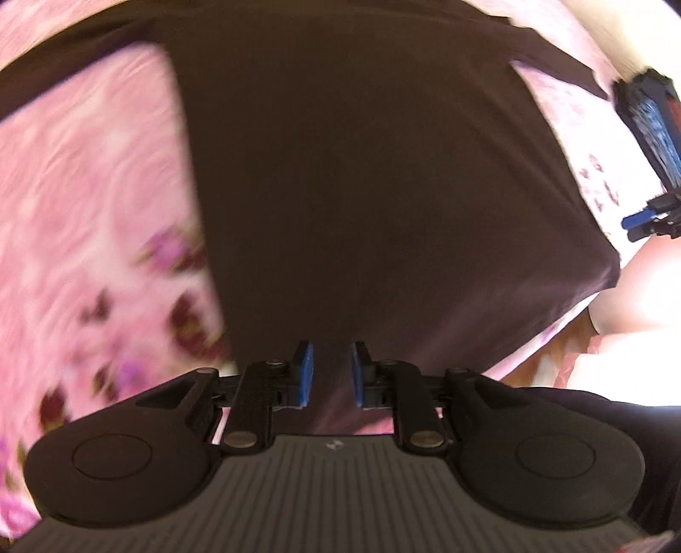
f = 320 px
What distance separates pixel column 83, row 398 from the camera? Answer in cm. Leave out the unit.
Answer: 16.6
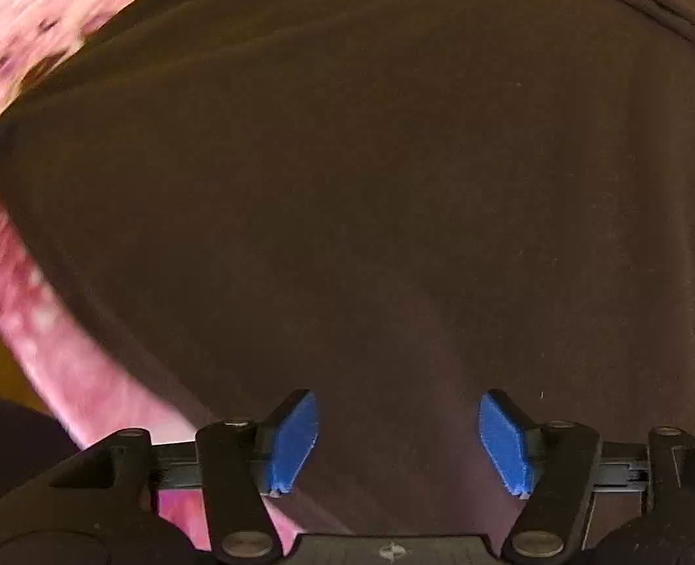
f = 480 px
What distance separates pixel column 573, row 456 from the camera? Answer in cm. Leave out the unit.
Answer: 7.7
